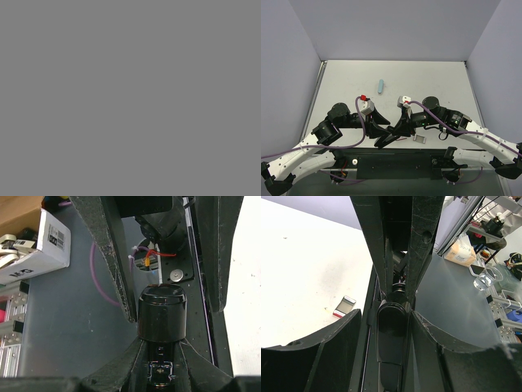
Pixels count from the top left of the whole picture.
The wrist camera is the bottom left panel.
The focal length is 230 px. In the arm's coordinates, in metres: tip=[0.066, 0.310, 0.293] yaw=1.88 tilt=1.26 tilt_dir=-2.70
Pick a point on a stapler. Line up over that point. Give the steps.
Stapler: pixel (162, 317)
Going straight down, the gripper lands at: (160, 339)
Gap right in the image ≈ 0.013 m
Gap up in the image ≈ 0.004 m
Image right, in the arm's axes = (cos(yaw), sin(yaw)) = (cos(1.88), sin(1.88)) = (-0.304, 0.953)
Image up, in the arm's axes = (-sin(yaw), cos(yaw)) = (-0.953, -0.304)
Move = gap right × image right + gap up × image up = 0.013 × (-0.304, 0.953) + 0.004 × (-0.953, -0.304) = (-0.008, 0.011) m
Goal = tip + move = (0.066, 0.310) + (-0.008, 0.011) = (0.058, 0.321) m
Length of the move = √((-0.008)² + 0.011²) = 0.014 m
Already lined up (within 0.02 m)? 0.014 < 0.02, so yes
